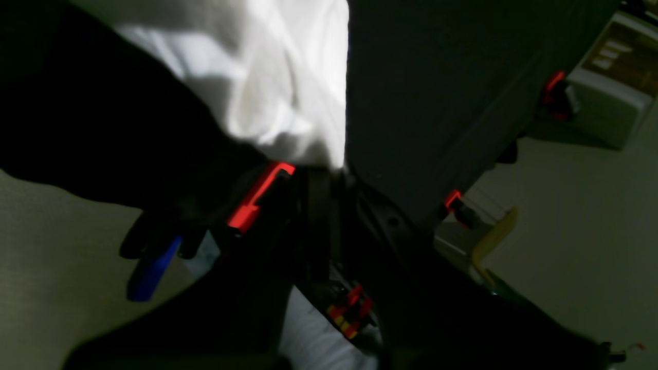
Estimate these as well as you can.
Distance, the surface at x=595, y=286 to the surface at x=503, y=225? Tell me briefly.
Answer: Roughly 0.485 m in a straight line.
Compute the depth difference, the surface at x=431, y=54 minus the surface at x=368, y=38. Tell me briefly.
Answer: by 0.044 m
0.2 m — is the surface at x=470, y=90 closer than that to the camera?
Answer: no
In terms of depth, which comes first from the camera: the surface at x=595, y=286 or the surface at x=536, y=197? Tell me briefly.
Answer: The surface at x=595, y=286 is in front.
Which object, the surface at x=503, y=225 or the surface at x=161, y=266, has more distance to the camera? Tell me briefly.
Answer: The surface at x=503, y=225 is more distant.
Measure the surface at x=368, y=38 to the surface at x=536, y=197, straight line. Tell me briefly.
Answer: Approximately 1.725 m.
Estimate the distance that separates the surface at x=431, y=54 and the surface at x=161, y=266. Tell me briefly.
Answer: 0.267 m
